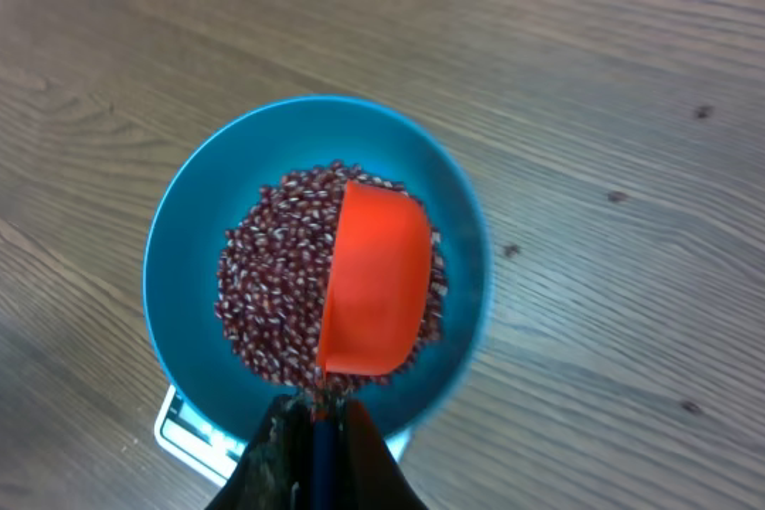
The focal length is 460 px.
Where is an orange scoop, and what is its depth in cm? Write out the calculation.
Location: (376, 281)
Opposite edges: (364, 375), (392, 191)
Size in pixels = sqrt((392 - 364)**2 + (375 - 191)**2) = 186 px
Physical size ~ 5.4 cm
Distance from the camera = focal length * physical size / size in pixels = 460 * 5.4 / 186 = 13.4 cm
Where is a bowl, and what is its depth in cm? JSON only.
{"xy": [189, 225], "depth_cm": 25.5}
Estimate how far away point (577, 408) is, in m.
0.268
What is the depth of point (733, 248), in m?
0.261
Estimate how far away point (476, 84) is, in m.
0.308
